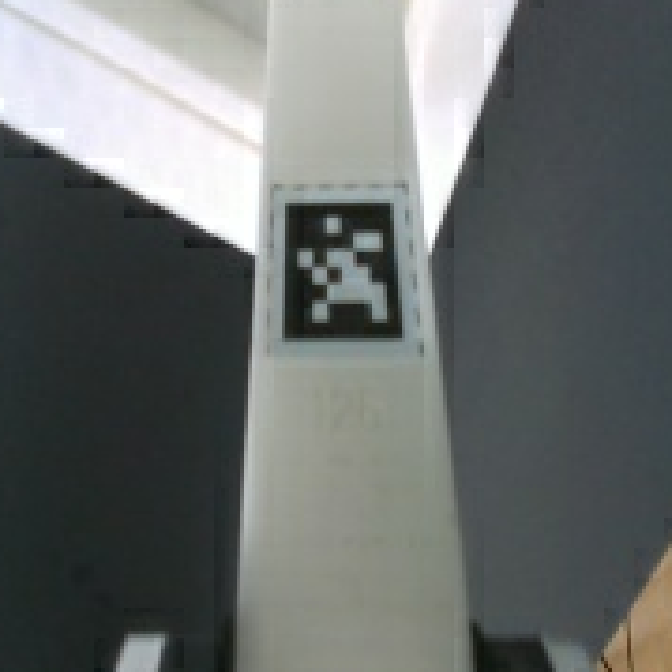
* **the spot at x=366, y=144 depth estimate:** 10 cm
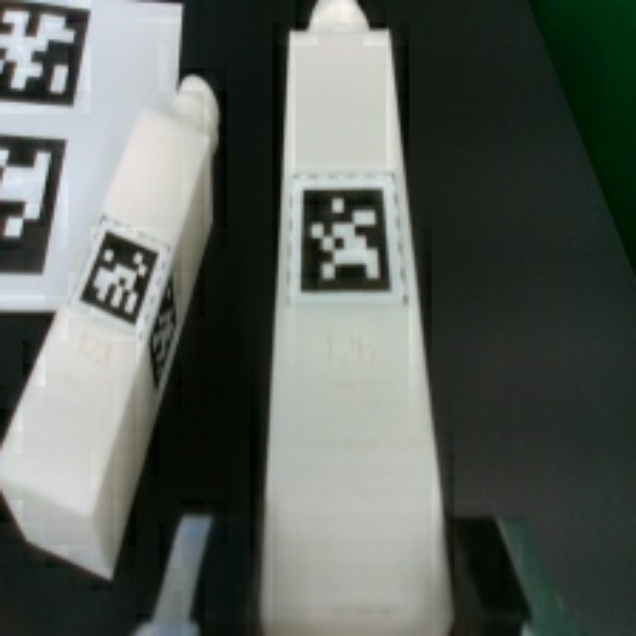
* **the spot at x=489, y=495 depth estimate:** 19 cm
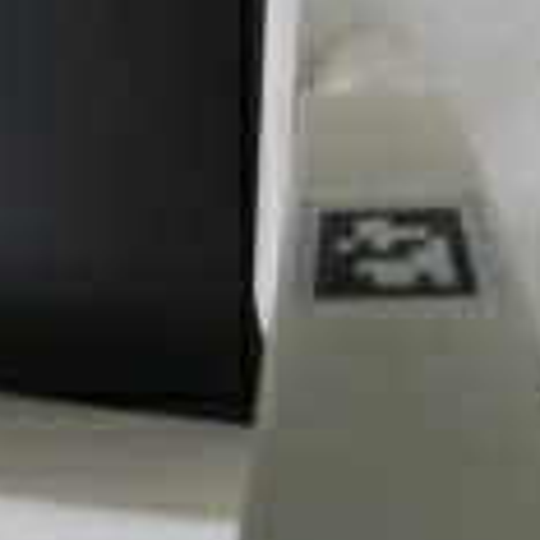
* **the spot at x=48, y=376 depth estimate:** 20 cm
